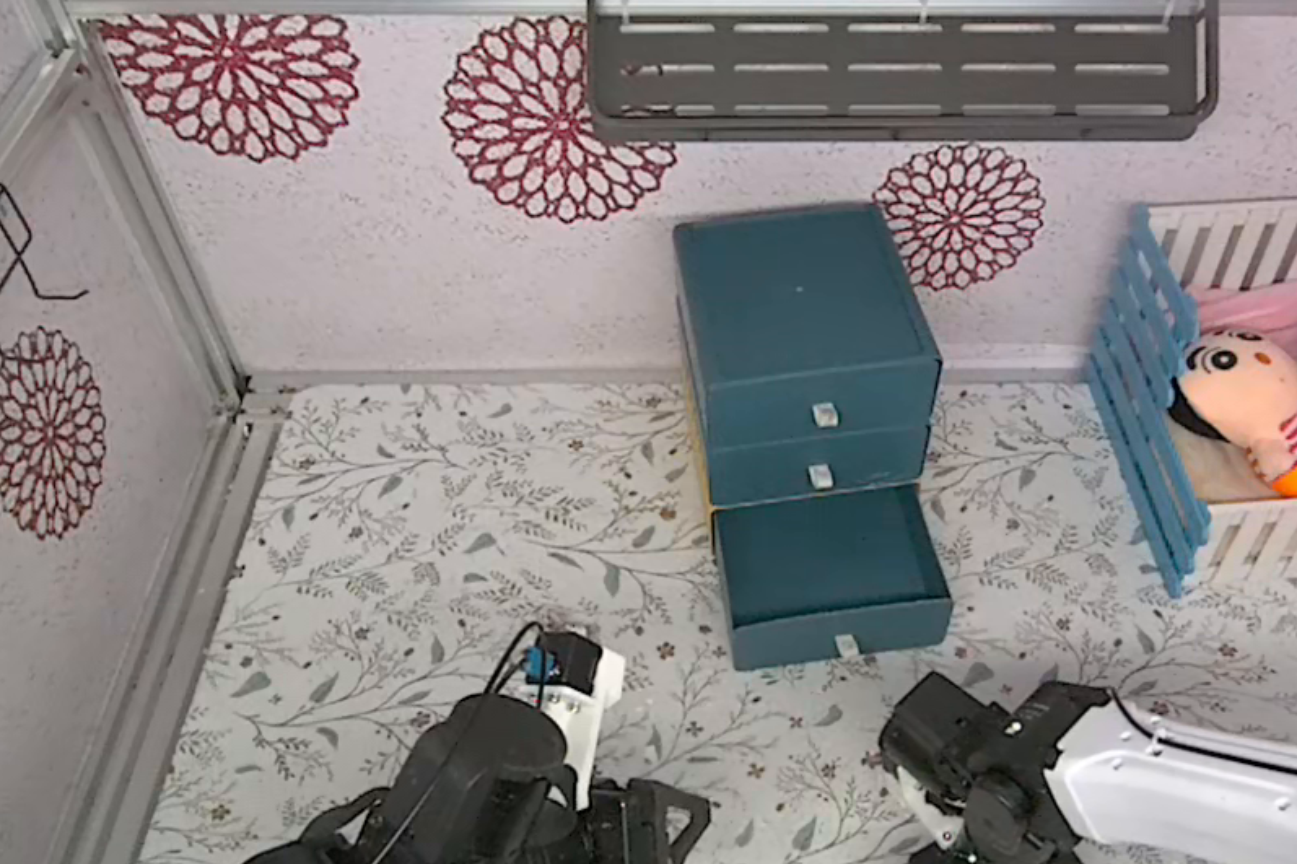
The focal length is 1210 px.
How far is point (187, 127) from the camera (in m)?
1.063
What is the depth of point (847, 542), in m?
1.124
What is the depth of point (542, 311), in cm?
122.5
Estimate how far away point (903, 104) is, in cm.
95.7
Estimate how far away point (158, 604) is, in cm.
112.8
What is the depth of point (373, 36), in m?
0.996
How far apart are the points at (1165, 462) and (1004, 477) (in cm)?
15.2
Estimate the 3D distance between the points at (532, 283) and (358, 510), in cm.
27.7
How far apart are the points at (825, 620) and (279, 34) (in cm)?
65.9
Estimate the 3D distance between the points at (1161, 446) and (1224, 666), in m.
0.202
